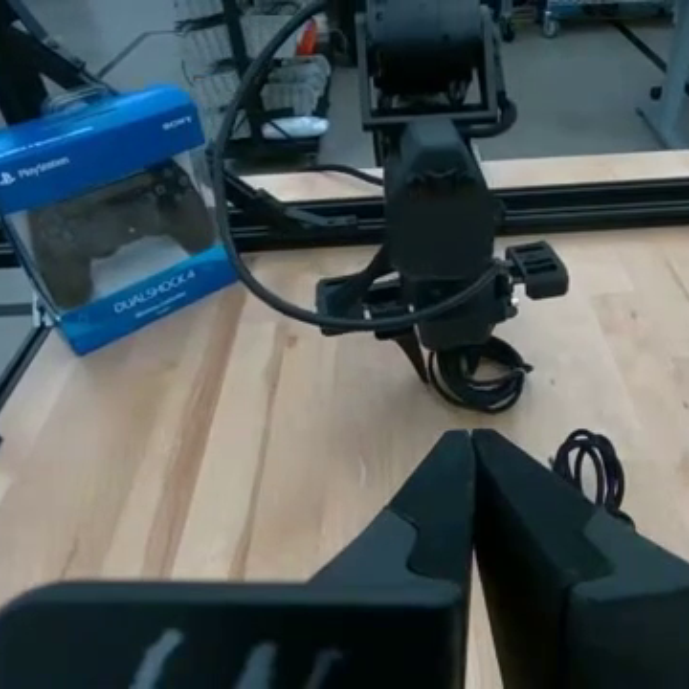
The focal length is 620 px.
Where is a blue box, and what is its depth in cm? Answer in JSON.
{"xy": [87, 178], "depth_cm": 47.7}
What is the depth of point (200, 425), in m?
0.478
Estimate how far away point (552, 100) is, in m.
3.023
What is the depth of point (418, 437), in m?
0.457
